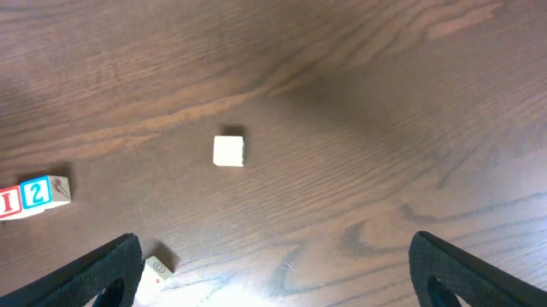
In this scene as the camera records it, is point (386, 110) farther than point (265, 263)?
Yes

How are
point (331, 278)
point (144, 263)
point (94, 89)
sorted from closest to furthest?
point (144, 263)
point (331, 278)
point (94, 89)

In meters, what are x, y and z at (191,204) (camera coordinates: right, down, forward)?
(-0.091, 0.060, 0.320)

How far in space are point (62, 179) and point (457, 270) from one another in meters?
0.375

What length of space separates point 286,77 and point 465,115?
231 mm

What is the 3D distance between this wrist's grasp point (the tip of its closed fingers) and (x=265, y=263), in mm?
234

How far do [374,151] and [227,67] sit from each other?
0.209 metres

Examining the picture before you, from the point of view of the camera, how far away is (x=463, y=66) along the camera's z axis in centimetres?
35.8

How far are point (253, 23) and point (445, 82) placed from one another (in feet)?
0.853

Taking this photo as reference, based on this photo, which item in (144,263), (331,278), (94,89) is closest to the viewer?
(144,263)

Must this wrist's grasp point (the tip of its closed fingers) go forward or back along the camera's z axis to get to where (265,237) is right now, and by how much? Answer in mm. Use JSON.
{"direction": "forward", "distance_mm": 220}

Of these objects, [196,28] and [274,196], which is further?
[196,28]

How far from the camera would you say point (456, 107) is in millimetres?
348

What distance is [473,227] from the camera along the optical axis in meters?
0.323

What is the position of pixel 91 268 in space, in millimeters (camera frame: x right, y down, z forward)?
(-47, 30, 72)

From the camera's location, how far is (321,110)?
0.343 metres

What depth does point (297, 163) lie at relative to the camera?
0.331m

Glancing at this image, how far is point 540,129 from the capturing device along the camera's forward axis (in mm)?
346

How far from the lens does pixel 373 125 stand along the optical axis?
0.341 meters

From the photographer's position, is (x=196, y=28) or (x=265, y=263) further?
(x=196, y=28)

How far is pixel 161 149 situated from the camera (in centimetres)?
33.0

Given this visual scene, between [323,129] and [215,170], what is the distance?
0.139 m

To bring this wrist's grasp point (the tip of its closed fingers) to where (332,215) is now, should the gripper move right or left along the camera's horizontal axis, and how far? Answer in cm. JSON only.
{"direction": "right", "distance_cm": 7.2}

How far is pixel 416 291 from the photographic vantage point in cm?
8.9

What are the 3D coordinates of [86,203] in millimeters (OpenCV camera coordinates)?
(-212, 59, 317)

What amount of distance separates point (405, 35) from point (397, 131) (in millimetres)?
133

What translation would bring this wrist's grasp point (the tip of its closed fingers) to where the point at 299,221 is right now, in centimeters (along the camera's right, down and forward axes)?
(3.3, 4.5, 22.5)
